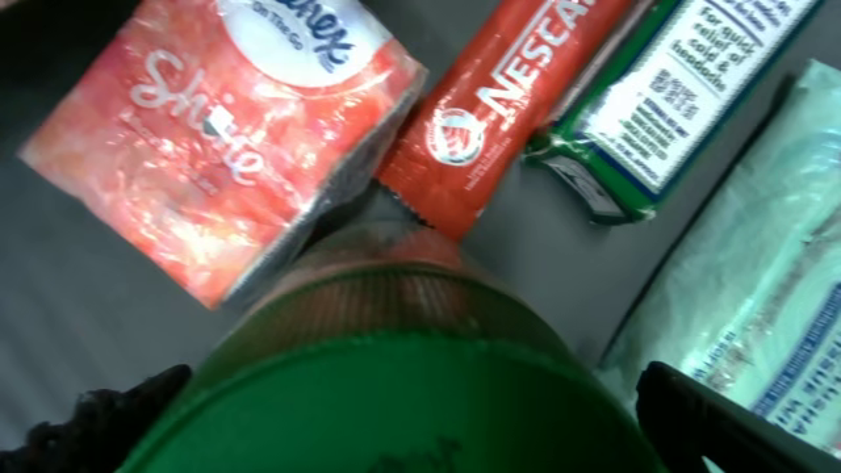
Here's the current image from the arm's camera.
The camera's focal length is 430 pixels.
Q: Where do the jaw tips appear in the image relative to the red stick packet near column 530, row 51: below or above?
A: below
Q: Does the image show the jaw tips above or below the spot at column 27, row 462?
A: above
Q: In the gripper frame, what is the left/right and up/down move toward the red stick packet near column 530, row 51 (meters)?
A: right by 0.028 m, up by 0.067 m
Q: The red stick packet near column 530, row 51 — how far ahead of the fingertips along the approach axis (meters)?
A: 0.048 m
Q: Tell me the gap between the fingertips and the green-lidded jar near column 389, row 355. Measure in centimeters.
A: 5.0 cm
